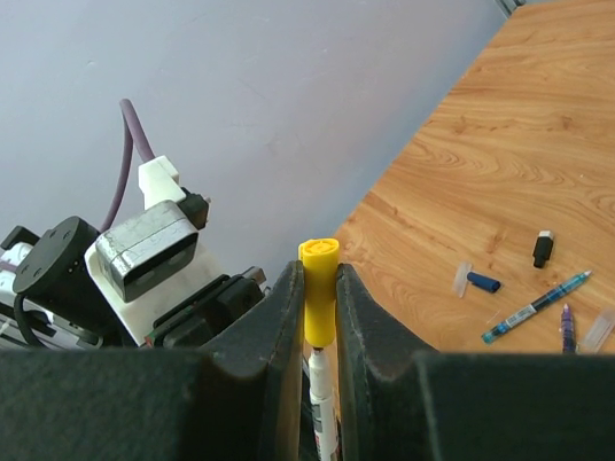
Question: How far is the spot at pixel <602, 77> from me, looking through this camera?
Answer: It's about 53.5 cm away.

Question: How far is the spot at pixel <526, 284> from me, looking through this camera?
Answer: It's about 45.4 cm away.

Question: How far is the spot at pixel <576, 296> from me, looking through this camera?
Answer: It's about 40.7 cm away.

